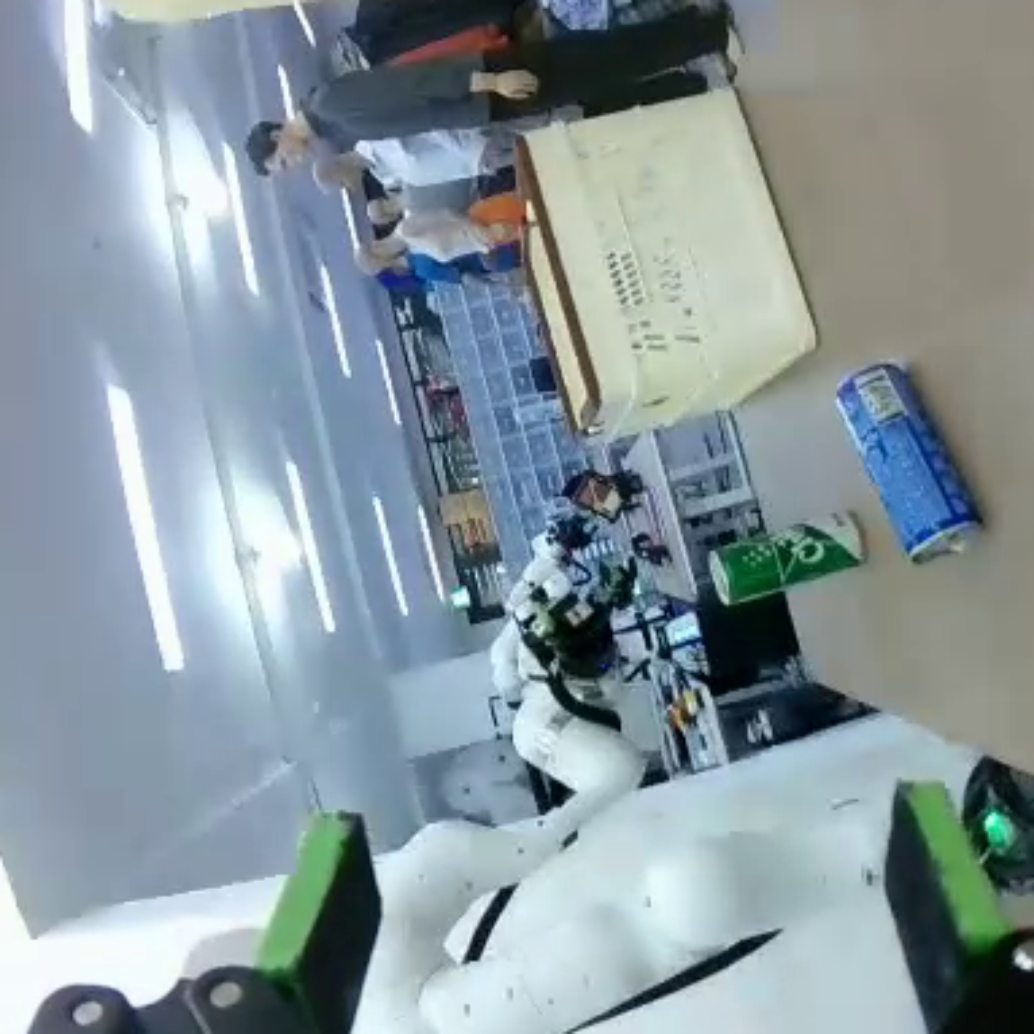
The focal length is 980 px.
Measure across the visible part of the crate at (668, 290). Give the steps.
True size ≈ 27.5 cm
Edge pixels: (622, 115), (701, 410)
Size in pixels = sqrt((701 - 622)^2 + (410 - 115)^2) = 305 px
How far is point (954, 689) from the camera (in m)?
0.665
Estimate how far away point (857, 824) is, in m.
0.932
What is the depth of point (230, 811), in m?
3.447
